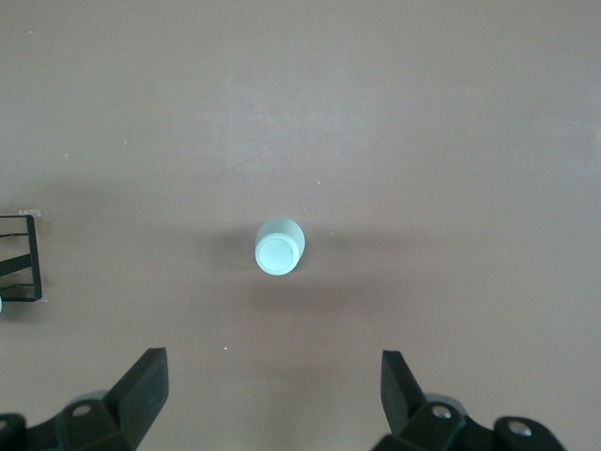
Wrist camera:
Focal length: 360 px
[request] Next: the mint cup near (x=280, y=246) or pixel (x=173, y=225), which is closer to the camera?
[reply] mint cup near (x=280, y=246)
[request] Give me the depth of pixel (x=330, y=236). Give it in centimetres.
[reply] 54.7
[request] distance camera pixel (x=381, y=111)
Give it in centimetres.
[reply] 52.1
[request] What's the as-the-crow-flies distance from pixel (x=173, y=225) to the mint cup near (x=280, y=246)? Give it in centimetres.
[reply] 18.4
